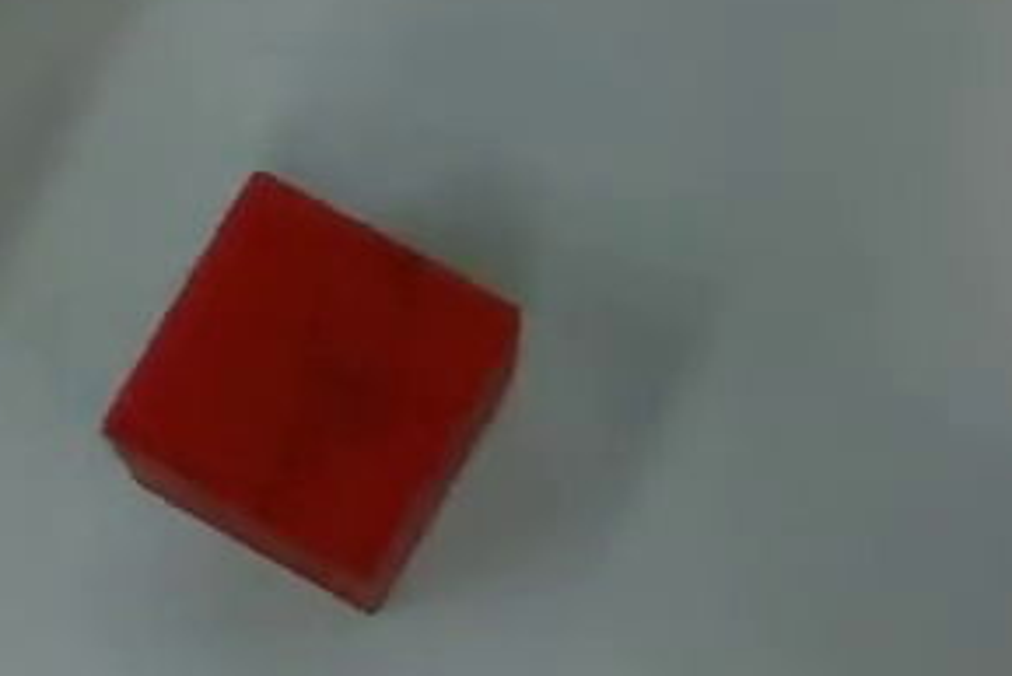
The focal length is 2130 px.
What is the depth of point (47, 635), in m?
0.37
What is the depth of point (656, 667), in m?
0.37
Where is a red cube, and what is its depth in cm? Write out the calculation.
Position in the image: (320, 380)
Opposite edges: (173, 306), (455, 468)
Size in pixels = √((455 − 173)² + (468 − 306)²) = 325 px
True size ≈ 5.1 cm
Depth = focal length × true size / size in pixels = 2130 × 5.1 / 325 = 33.4 cm
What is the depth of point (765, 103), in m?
0.39
